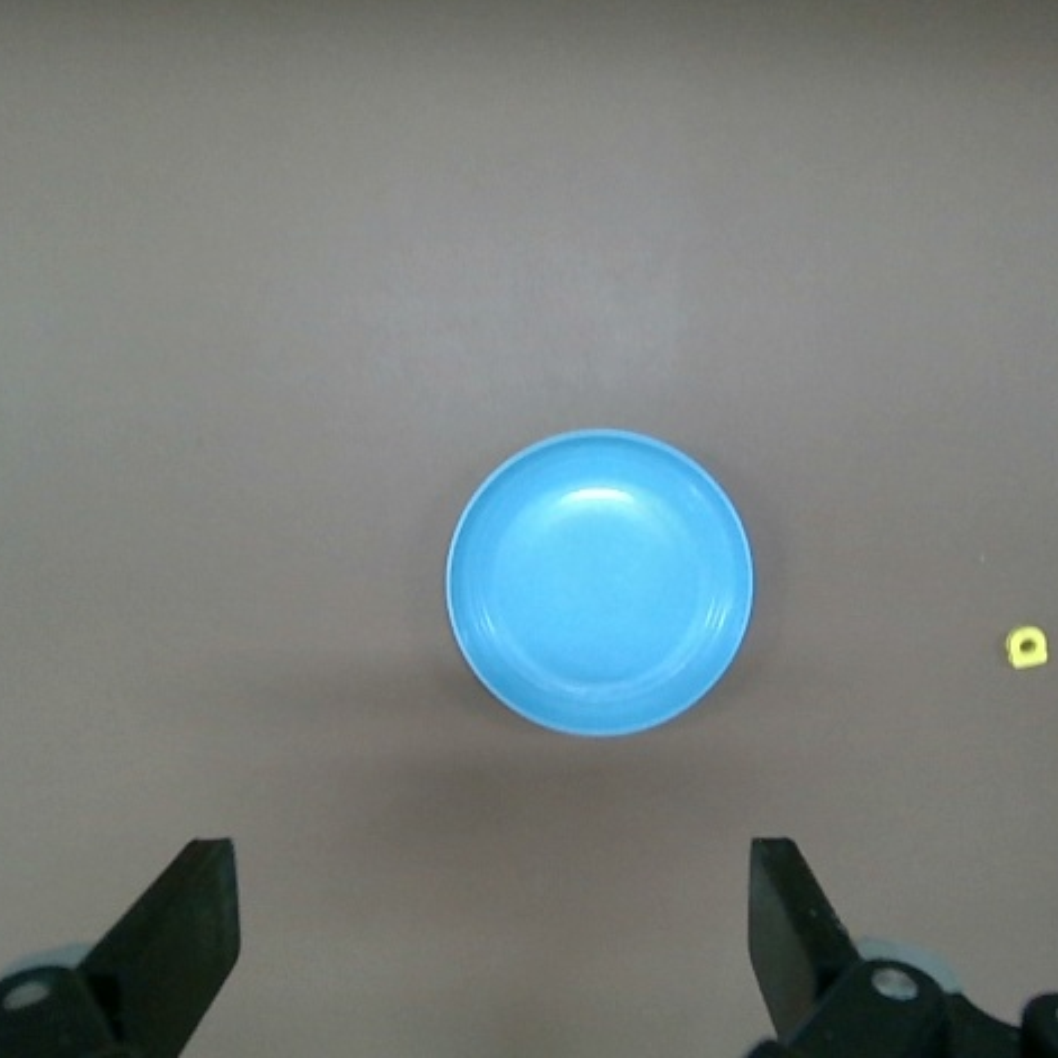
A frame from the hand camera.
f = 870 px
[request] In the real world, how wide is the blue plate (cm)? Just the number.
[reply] 19.5
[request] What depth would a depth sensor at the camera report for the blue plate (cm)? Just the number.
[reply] 57.9
